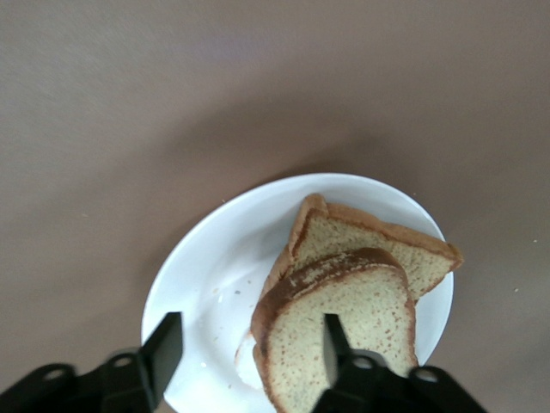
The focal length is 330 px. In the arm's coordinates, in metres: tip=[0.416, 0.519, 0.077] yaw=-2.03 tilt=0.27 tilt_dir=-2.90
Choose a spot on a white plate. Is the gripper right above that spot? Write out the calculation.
White plate: pixel (214, 268)
Where the gripper would land: (242, 261)
Offset right in the image ≈ -0.019 m
Offset up in the image ≈ 0.000 m
Image right, in the arm's axes = (cos(yaw), sin(yaw)) = (cos(-2.03), sin(-2.03)) = (-0.443, -0.896)
Image up, in the arm's axes = (-sin(yaw), cos(yaw)) = (0.896, -0.443)
Move = offset right · image right + offset up · image up = -0.019 · (-0.443, -0.896) + 0.000 · (0.896, -0.443) = (0.008, 0.017) m
New position = tip + move = (0.416, 0.519) + (0.008, 0.017) = (0.424, 0.536) m
Length of the move = √(0.008² + 0.017²) = 0.019 m
Lined up (within 0.02 m)? 0.019 < 0.02, so yes
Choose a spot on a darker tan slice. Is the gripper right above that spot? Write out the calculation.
Darker tan slice: pixel (378, 246)
Where the gripper would land: (242, 261)
Offset right in the image ≈ 0.085 m
Offset up in the image ≈ 0.018 m
Image right, in the arm's axes = (cos(yaw), sin(yaw)) = (cos(-2.03), sin(-2.03)) = (-0.443, -0.896)
Image up, in the arm's axes = (-sin(yaw), cos(yaw)) = (0.896, -0.443)
Move = offset right · image right + offset up · image up = 0.085 · (-0.443, -0.896) + 0.018 · (0.896, -0.443) = (-0.022, -0.084) m
New position = tip + move = (0.416, 0.519) + (-0.022, -0.084) = (0.394, 0.435) m
Length of the move = √((-0.022)² + (-0.084)²) = 0.087 m
Lined up (within 0.02 m)? 0.087 ≥ 0.02, so no
